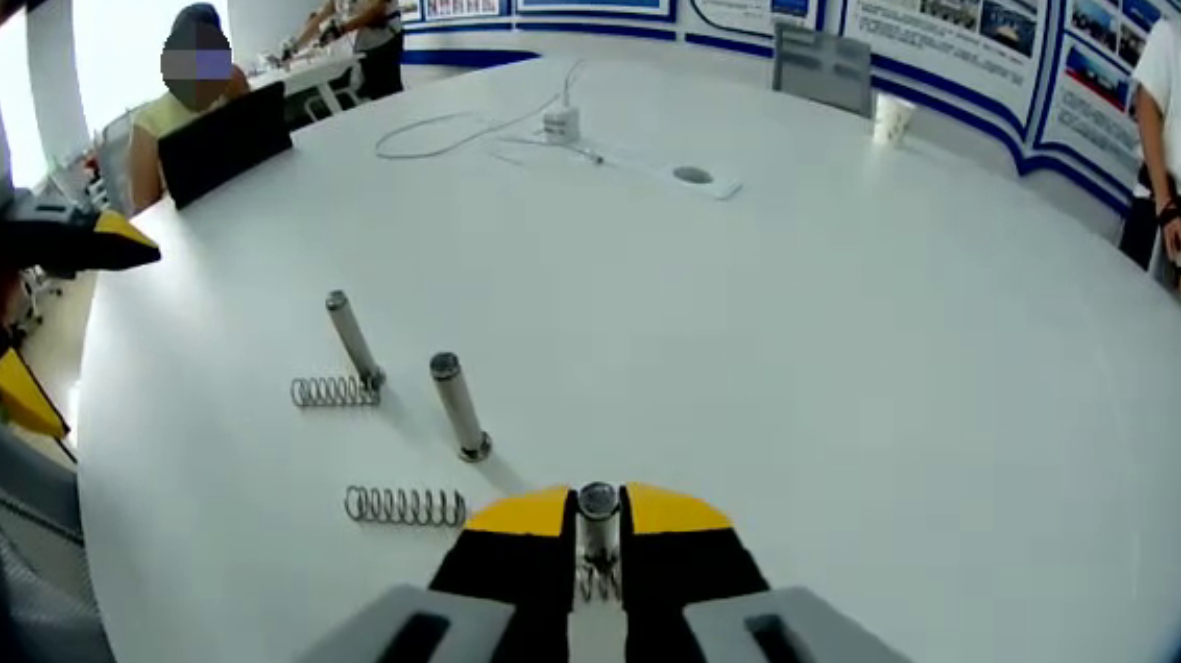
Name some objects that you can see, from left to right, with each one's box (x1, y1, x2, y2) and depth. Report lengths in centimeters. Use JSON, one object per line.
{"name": "metal spring", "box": [290, 375, 378, 409], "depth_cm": 20.2}
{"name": "metal spring", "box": [344, 486, 467, 527], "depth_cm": 15.5}
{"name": "white power adapter", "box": [543, 106, 580, 144], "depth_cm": 47.5}
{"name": "metal spring", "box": [576, 561, 622, 603], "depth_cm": 13.5}
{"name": "gray office chair", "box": [772, 23, 874, 119], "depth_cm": 144.5}
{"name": "white paper cup", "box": [872, 94, 914, 146], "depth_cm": 57.3}

